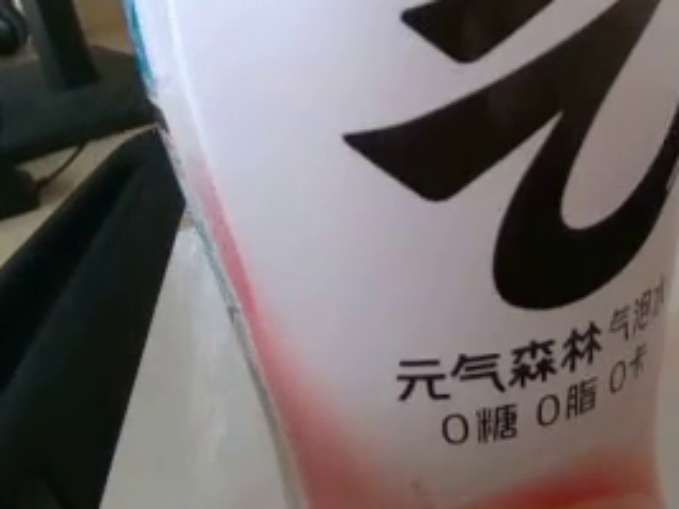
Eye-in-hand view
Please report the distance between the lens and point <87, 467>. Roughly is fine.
It's roughly 4 inches from the lens.
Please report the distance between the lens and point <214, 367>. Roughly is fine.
It's roughly 10 inches from the lens.
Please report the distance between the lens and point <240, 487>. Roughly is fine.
It's roughly 8 inches from the lens.
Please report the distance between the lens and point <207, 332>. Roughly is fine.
It's roughly 11 inches from the lens.
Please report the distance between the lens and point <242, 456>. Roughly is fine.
It's roughly 9 inches from the lens.
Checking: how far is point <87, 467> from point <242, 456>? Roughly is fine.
I'd say 5 inches.
